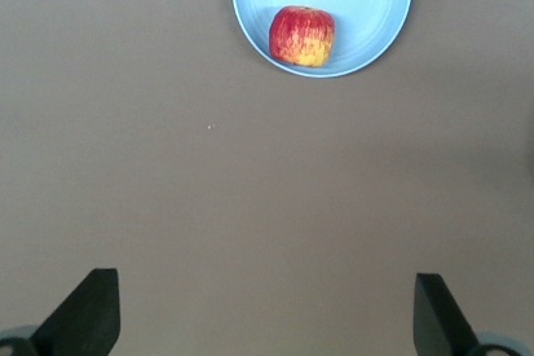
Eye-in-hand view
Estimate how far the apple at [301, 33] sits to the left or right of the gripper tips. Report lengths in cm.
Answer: right: 1.3 cm
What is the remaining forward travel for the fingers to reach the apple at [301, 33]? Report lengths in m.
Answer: roughly 0.370 m
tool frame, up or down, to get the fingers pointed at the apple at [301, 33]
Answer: up
